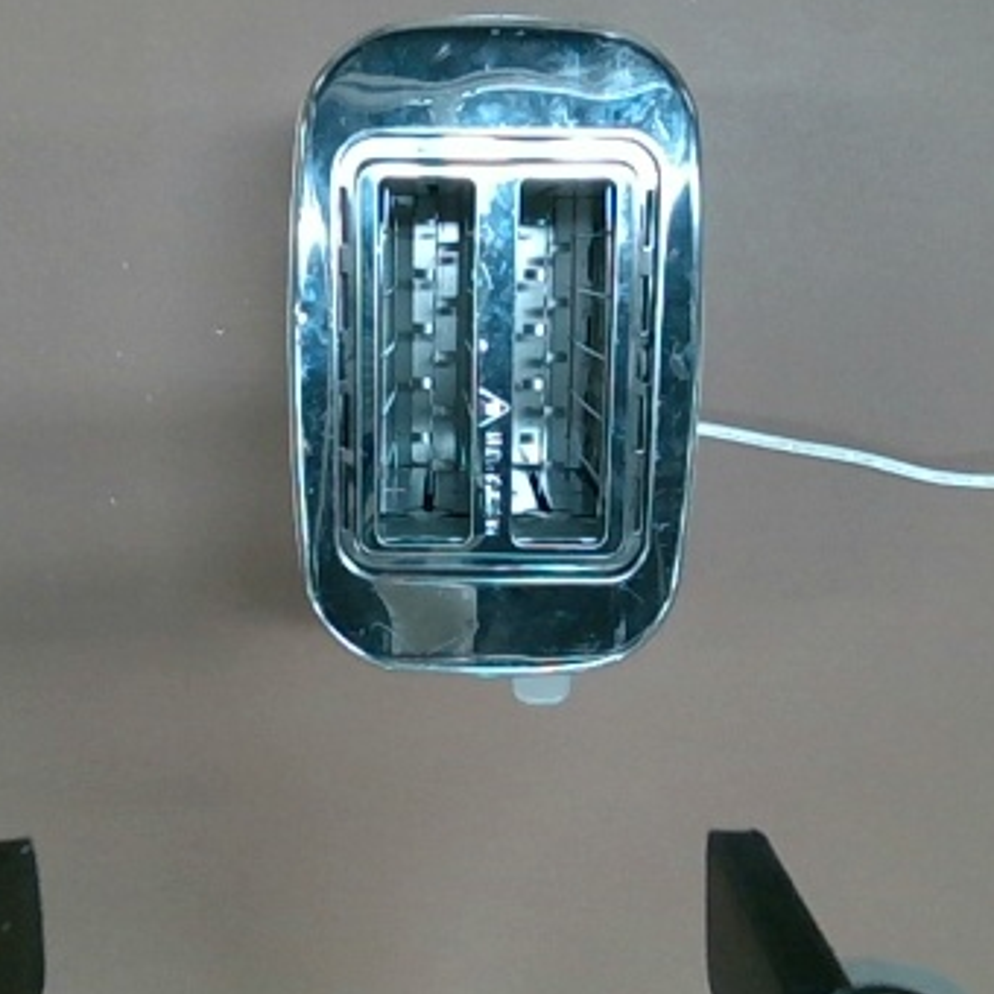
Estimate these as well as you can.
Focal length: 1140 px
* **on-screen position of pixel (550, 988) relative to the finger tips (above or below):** below
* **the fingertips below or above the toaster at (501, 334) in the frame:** below
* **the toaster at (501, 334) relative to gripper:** 0.033 m right; 0.069 m up; 0.271 m forward
